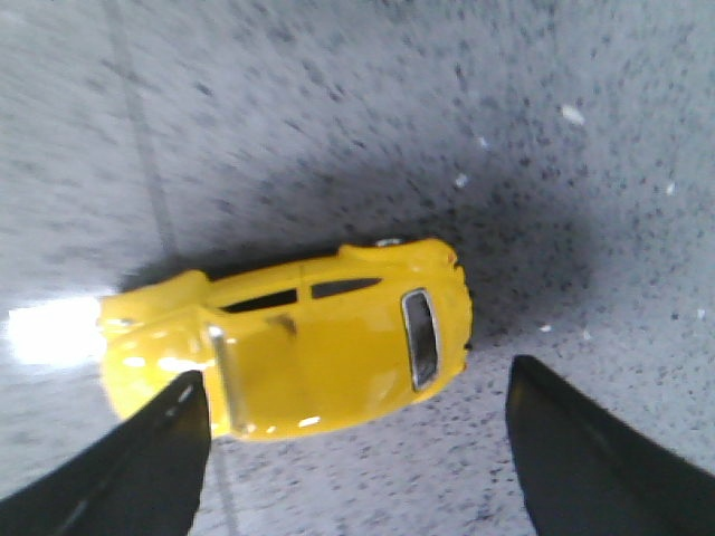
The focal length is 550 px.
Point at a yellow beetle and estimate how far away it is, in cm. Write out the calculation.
Location: (326, 343)
Edges: (103, 377), (471, 316)
Size in pixels = √((471 − 103)² + (377 − 316)²) = 373 px
True size ≈ 9.8 cm
Distance from the camera = focal length × true size ÷ size in pixels = 550 × 9.8 ÷ 373 = 14.5 cm
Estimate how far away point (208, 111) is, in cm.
15.5
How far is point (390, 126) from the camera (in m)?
0.162
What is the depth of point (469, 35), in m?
0.159
